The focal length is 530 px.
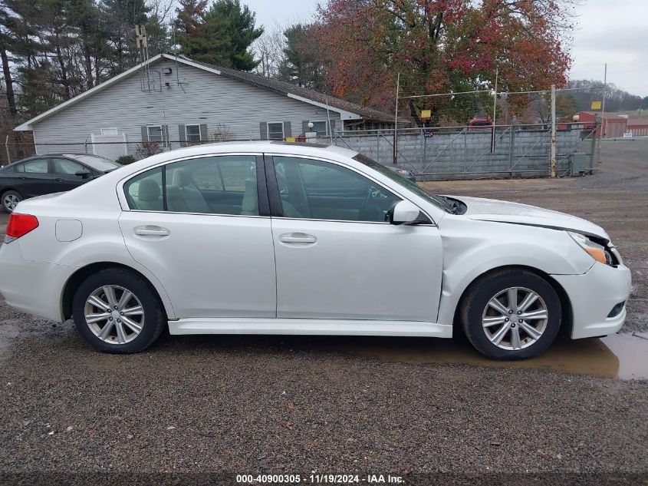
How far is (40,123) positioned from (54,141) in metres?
1.12

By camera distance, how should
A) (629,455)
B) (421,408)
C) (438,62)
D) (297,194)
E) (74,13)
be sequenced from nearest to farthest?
(629,455)
(421,408)
(297,194)
(438,62)
(74,13)

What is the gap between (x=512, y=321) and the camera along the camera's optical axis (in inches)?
156

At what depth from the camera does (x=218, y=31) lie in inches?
1639

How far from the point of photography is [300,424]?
10.6 feet

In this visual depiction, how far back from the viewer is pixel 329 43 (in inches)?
1144

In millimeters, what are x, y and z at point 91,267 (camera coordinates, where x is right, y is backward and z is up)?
(-1849, -4219, -195)

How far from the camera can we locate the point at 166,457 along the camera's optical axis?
9.63ft

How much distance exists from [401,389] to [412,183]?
1.70m

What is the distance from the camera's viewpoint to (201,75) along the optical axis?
25.0m

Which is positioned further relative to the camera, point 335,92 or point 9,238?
point 335,92

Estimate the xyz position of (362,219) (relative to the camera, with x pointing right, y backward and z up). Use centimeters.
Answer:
(29, -403, 18)

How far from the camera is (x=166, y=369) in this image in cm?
404

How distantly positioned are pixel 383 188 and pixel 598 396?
2.06 meters

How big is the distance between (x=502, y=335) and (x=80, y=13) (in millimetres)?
41167

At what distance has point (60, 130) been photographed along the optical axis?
26.5 metres

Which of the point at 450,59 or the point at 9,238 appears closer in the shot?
the point at 9,238

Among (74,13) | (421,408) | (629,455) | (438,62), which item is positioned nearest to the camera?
(629,455)

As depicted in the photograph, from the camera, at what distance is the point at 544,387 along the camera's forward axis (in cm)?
365

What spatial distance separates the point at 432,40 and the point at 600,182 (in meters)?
10.7

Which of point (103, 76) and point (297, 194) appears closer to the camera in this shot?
point (297, 194)

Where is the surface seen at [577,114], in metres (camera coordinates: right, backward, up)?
(12.33, -25.75, 6.22)

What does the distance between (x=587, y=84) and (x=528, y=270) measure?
3076 centimetres
